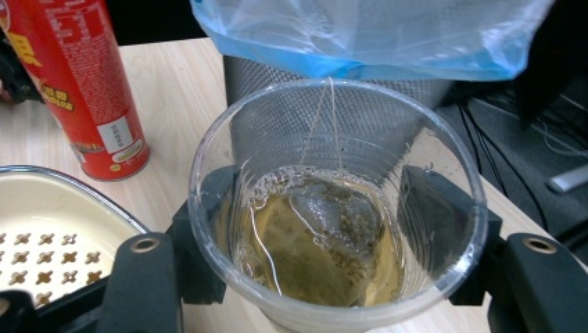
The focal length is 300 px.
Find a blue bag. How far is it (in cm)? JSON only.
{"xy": [361, 32], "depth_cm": 14.9}
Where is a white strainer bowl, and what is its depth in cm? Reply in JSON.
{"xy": [47, 229], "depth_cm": 16.4}
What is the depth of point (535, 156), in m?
1.454
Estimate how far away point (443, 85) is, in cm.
21.3
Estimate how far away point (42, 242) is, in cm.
16.2
